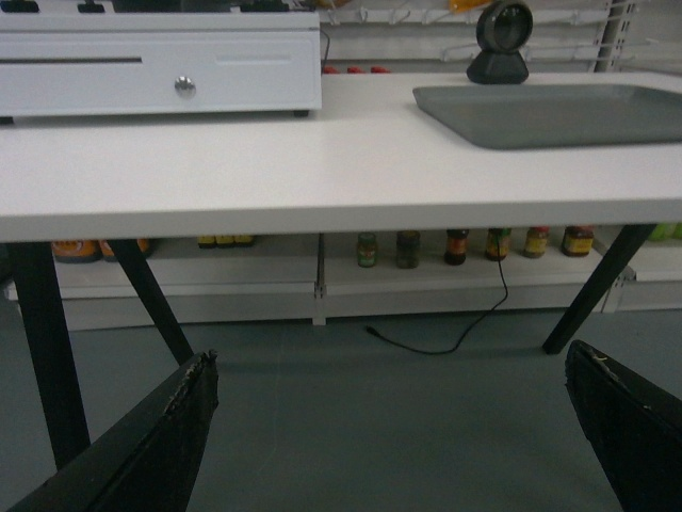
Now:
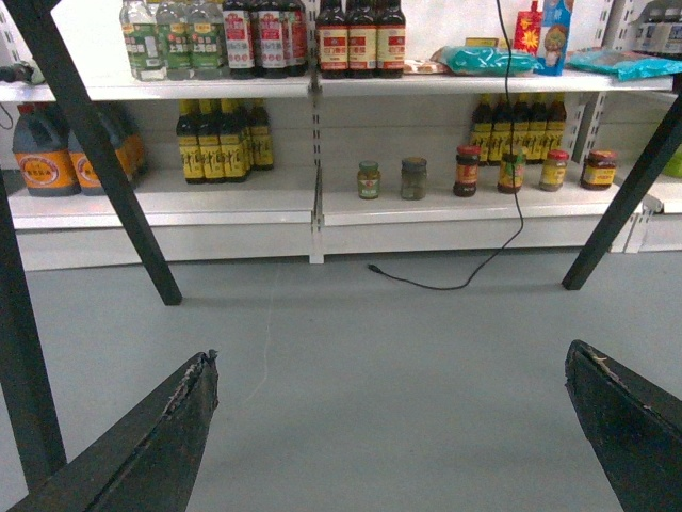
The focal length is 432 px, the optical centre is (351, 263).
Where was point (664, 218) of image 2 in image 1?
[637, 284]
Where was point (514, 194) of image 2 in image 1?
[499, 264]
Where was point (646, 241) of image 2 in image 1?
[621, 302]
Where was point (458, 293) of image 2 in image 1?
[448, 358]
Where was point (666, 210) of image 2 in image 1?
[638, 278]
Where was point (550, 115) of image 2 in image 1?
hidden
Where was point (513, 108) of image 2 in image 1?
hidden
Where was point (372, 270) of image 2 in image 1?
[370, 333]
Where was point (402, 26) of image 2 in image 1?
hidden
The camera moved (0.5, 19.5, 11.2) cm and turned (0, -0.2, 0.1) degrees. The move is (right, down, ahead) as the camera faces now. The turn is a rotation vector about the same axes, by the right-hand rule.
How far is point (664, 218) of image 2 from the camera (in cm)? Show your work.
In image 1: (637, 284)
Lens distortion: small
Corrected for the turn = (637, 284) rotated by (0, 0.2, -0.1) degrees = (639, 284)
Shift in y = 284 - 218 = 66 px
Pixels from centre = 284 - 263 = 21 px
Depth = (focal length * move down - pixels from centre * move ahead) / shift = (432 * 19.5 - 21 * 11.2) / 66 = (8424 - 235.2) / 66 = 8188.8 / 66 = 124.1 cm
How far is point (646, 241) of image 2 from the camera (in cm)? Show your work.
In image 1: (621, 302)
Lens distortion: small
Corrected for the turn = (621, 302) rotated by (0, 0.2, -0.1) degrees = (623, 302)
Shift in y = 302 - 241 = 61 px
Pixels from centre = 302 - 263 = 39 px
Depth = (focal length * move down - pixels from centre * move ahead) / shift = (432 * 19.5 - 39 * 11.2) / 61 = (8424 - 436.8) / 61 = 7987.2 / 61 = 130.9 cm
